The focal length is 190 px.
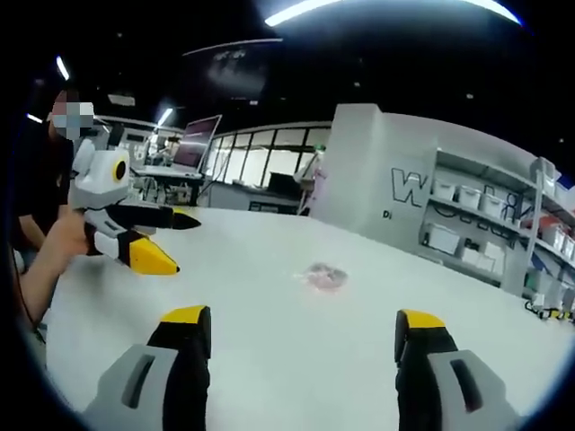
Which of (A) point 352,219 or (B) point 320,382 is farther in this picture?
(A) point 352,219

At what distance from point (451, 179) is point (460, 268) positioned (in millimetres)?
1276

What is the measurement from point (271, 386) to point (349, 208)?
282.4 centimetres

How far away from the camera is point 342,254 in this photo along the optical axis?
601mm

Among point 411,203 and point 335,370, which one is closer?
point 335,370

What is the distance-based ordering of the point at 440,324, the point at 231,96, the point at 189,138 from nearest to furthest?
the point at 440,324, the point at 231,96, the point at 189,138

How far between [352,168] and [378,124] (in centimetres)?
91.3

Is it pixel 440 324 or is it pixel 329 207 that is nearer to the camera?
pixel 440 324

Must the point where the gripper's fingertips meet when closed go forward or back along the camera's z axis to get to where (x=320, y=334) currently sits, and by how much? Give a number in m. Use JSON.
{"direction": "forward", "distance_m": 0.075}

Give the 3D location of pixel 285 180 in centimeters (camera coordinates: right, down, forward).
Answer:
(-29.3, -94.8, 393.2)

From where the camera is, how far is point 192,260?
291mm

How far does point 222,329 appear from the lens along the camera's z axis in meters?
0.169

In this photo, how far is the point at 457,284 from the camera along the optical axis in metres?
0.530

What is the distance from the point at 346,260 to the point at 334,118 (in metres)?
3.118

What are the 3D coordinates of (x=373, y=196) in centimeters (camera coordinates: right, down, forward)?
(113.4, -44.0, 273.7)

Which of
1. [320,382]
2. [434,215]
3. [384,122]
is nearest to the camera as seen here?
[320,382]

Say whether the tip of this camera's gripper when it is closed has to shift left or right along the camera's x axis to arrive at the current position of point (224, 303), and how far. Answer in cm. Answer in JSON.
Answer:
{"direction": "left", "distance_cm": 10.6}

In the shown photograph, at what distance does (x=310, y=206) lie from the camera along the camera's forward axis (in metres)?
3.092

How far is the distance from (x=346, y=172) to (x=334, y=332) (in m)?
2.842

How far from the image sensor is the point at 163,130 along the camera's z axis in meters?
3.842

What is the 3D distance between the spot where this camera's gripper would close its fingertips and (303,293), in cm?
17.9

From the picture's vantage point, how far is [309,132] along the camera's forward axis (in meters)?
4.036

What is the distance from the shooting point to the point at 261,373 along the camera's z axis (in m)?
0.128

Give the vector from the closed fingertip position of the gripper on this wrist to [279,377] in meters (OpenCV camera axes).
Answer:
(-0.028, 0.080, 0.000)

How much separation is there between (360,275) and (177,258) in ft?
1.329

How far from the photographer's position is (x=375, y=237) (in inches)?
106.79

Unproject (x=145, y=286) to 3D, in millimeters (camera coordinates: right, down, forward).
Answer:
(-197, 79, 174)
